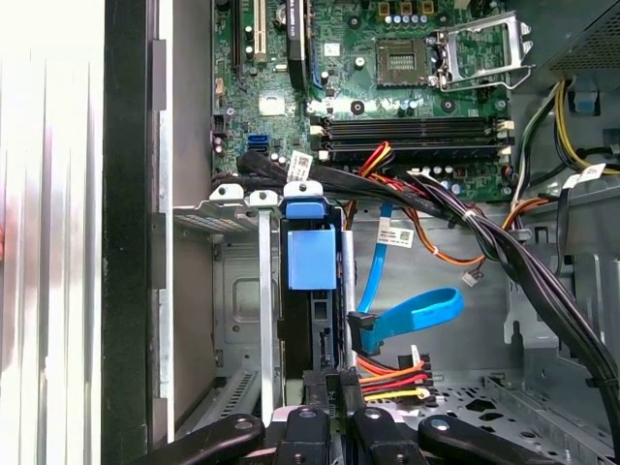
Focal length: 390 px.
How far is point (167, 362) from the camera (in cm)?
15.8
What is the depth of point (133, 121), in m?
0.16
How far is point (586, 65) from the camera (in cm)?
28.1
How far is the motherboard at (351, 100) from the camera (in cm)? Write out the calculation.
Actual size ≈ 24.5 cm
Endpoints: (213, 100), (509, 100)
Apparent size = 509 − 213 = 296 px
Depth = focal length × actual size / apparent size = 390 × 24.5 / 296 = 32.3 cm
